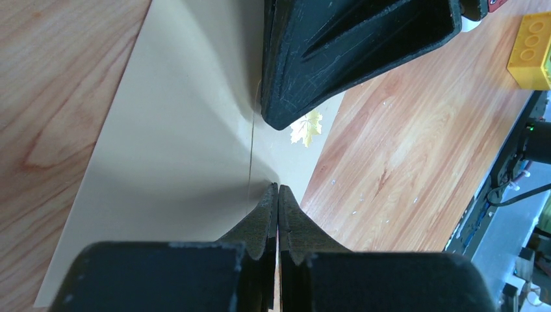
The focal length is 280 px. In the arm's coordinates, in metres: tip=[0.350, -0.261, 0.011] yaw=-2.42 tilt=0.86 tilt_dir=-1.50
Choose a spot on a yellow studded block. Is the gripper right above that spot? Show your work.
Yellow studded block: at (529, 67)
Going straight down, the gripper lands at: (272, 188)
Gap right in the image ≈ 0.354 m
Gap up in the image ≈ 0.083 m
Image right, in the arm's axes = (cos(yaw), sin(yaw)) = (cos(-2.42), sin(-2.42)) = (-0.751, -0.661)
Image up, in the arm's axes = (-sin(yaw), cos(yaw)) = (0.661, -0.751)
Move = gap right · image right + gap up · image up = 0.354 · (-0.751, -0.661) + 0.083 · (0.661, -0.751) = (-0.211, -0.296) m
Target = tip + move = (0.350, -0.261) + (-0.211, -0.296) = (0.139, -0.557) m
Distance to move = √((-0.211)² + (-0.296)²) = 0.364 m
Lined up (within 0.02 m)? 0.364 ≥ 0.02, so no
